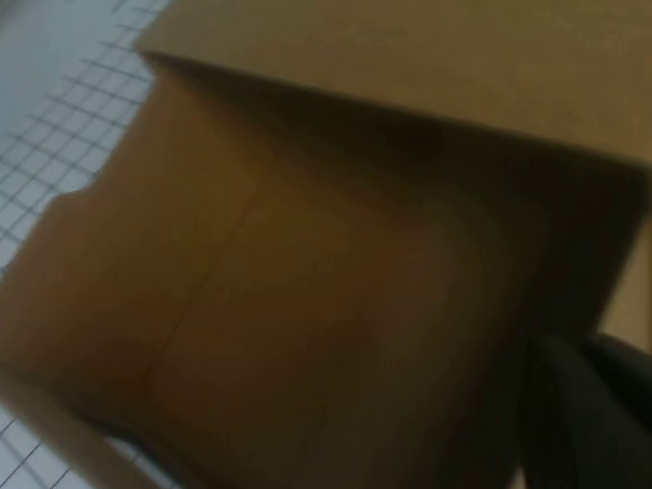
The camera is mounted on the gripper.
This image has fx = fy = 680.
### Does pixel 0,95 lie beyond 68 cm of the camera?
Yes.

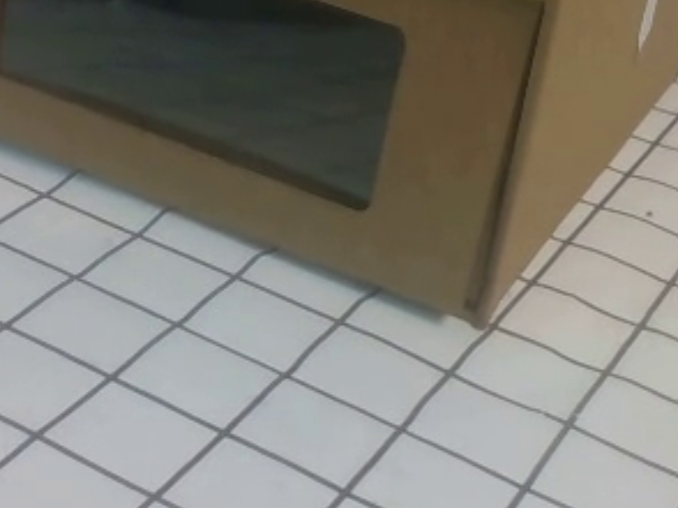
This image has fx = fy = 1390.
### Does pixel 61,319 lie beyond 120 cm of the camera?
No.

